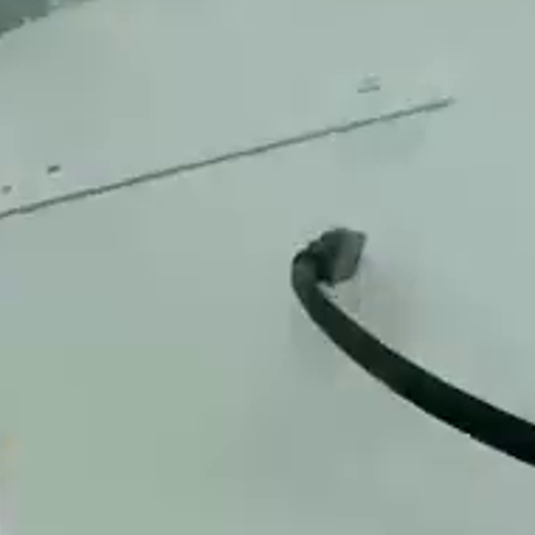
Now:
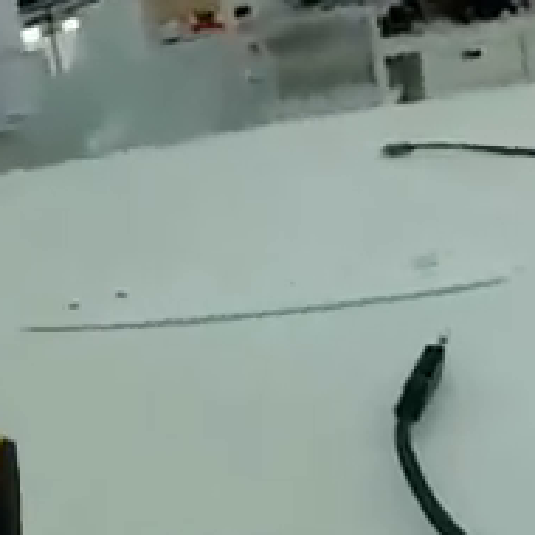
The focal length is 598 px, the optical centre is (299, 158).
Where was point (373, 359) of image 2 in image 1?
[309, 205]
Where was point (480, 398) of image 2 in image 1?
[426, 246]
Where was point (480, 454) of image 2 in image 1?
[425, 317]
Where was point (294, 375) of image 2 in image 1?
[226, 233]
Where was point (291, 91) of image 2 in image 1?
out of view
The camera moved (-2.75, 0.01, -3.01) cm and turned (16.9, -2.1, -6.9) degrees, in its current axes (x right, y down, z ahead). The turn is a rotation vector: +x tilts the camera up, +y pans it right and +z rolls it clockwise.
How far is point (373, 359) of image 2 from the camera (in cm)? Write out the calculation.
Same point in image 1: (309, 205)
Lens distortion: too large to triangulate
Depth ≈ 26.6 cm
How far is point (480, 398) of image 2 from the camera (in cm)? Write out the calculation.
Same point in image 1: (426, 246)
Lens distortion: too large to triangulate
Depth ≈ 22.0 cm
